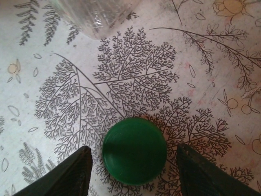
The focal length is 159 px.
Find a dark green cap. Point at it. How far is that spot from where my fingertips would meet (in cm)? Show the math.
Where the fingertips would meet: pixel (134, 152), depth ~ 9.6 cm
Dark green cap: pixel (134, 150), depth ~ 9.3 cm
Ahead = object depth - fingertip depth = 9.3 - 9.6 = -0.3 cm
Right of the fingertips ~ 0.0 cm
Down from the fingertips ~ -0.2 cm
Distance = sqrt(ahead**2 + right**2 + down**2) = sqrt((-0.3)**2 + 0.0**2 + (-0.2)**2) = 0.4 cm
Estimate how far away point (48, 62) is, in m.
0.117
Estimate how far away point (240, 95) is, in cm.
10.1
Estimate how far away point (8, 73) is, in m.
0.119
